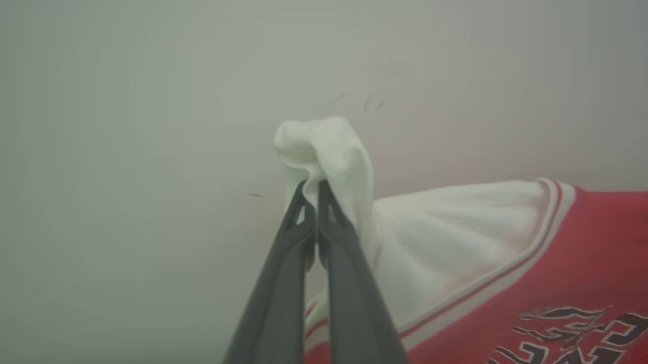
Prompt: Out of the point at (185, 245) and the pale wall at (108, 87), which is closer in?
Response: pale wall at (108, 87)

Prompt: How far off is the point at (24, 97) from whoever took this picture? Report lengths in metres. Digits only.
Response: 0.229

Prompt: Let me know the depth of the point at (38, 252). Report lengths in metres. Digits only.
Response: 0.300

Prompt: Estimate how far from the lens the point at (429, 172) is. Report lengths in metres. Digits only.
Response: 0.270

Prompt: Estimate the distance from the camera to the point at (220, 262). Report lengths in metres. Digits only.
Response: 0.310

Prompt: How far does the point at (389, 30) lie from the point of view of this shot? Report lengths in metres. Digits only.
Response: 0.216

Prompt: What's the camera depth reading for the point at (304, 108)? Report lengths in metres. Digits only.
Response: 0.241

